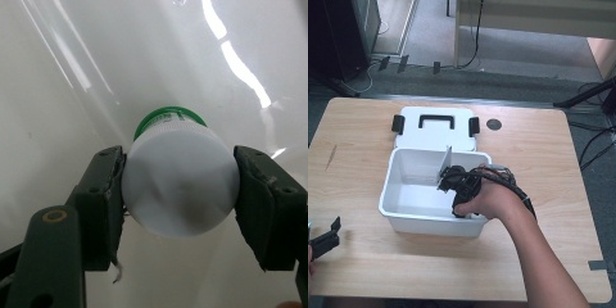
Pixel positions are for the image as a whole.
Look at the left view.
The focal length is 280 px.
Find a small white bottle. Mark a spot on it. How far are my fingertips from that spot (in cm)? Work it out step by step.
Where the fingertips would meet: at (178, 169), depth ≈ 11.2 cm
Small white bottle: at (180, 182), depth ≈ 9.0 cm
Forward = object depth - fingertip depth = 9.0 - 11.2 = -2.2 cm
Right of the fingertips ≈ -0.1 cm
Down from the fingertips ≈ 0.3 cm
Distance = √(forward² + right² + down²) = √((-2.2)² + (-0.1)² + 0.3²) = 2.2 cm
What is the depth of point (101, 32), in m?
0.152
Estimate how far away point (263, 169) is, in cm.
8.4
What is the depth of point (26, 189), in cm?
18.3
